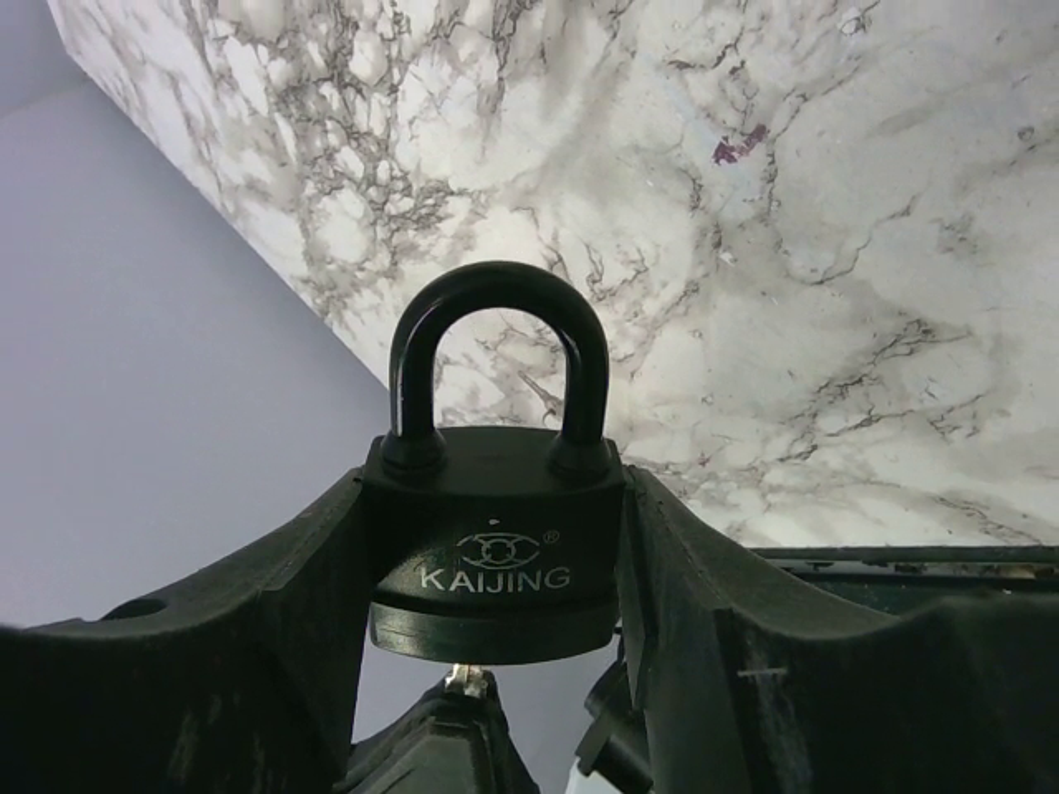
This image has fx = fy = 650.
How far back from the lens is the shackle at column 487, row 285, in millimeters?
That's 118 millimeters.
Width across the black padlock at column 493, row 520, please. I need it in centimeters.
Approximately 5.4 centimeters.
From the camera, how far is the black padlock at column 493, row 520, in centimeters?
Somewhere near 12.8 centimeters.
